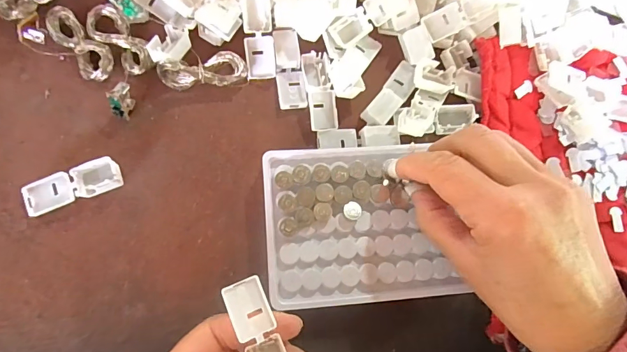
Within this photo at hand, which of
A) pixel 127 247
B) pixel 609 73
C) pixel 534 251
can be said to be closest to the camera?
pixel 534 251

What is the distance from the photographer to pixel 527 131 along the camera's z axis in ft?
0.94

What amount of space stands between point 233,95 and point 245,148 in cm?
3.9

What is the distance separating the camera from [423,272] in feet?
0.81

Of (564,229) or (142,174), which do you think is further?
(142,174)

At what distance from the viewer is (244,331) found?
0.19 metres

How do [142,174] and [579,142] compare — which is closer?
[142,174]

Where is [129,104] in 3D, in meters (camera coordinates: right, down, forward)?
(-0.123, -0.048, 0.264)

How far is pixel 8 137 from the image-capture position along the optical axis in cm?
25.8

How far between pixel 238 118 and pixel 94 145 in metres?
0.10

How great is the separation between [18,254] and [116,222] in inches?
2.33

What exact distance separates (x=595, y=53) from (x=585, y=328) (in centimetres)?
22.1

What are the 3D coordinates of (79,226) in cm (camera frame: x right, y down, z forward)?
(-14.7, 3.2, 24.9)

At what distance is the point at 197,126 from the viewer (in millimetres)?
272

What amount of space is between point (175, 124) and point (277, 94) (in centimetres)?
7.3

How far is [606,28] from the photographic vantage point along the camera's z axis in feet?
0.98

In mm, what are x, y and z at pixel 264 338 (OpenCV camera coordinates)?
(-24, 79, 196)

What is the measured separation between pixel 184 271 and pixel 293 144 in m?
0.11

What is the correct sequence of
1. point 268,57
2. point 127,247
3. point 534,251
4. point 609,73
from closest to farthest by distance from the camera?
point 534,251 → point 127,247 → point 268,57 → point 609,73

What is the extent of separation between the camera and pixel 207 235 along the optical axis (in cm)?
25.6

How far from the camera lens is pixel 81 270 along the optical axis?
0.24 metres

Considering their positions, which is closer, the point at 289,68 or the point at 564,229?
the point at 564,229

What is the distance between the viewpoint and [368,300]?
0.24m
